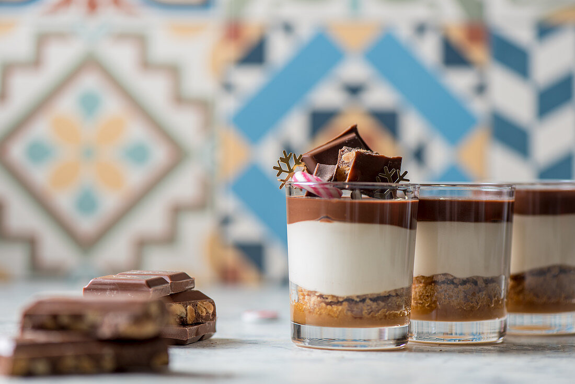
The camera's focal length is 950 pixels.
Query: Which is at less depth: the broken chocolate piece @ (98, 316) or the chocolate chunk garnish @ (334, 148)? Reply in plain English.
Result: In the depth comparison of the broken chocolate piece @ (98, 316) and the chocolate chunk garnish @ (334, 148), the closer one is the broken chocolate piece.
Query: Tell me the distance between the camera and the gold snowflake ornament @ (288, 167). Measure in centimeters. Reply in plain English.
Result: Judging by eye, the gold snowflake ornament @ (288, 167) is 47.1 cm from the camera.
Query: What's your best estimate of how long the broken chocolate piece @ (98, 316) is? Measure in centimeters. Reply in plain English.
Result: The maximum extent of the broken chocolate piece @ (98, 316) is roughly 6.2 cm.
Query: Is the chocolate chunk garnish @ (334, 148)'s width bigger than 6 cm? Write 1 for yes and 0 for no.
Result: 0
Query: Would the layered dessert @ (350, 238) make it through a 11 cm-wide passage? Write 1 for yes and 0 for no.
Result: 1
Query: What is the direct line distance between the chocolate chunk garnish @ (334, 148) and the gold snowflake ornament @ (288, 167)? Measure in centimeters. Reply in plain English.
Result: In the real scene, the chocolate chunk garnish @ (334, 148) and the gold snowflake ornament @ (288, 167) are separated by 2.6 cm, point to point.
Query: What's the depth of the layered dessert @ (350, 238) in this frame? Measure in centimeters. Reply in plain English.
Result: Looking through the camera, the layered dessert @ (350, 238) is about 44.9 cm away.
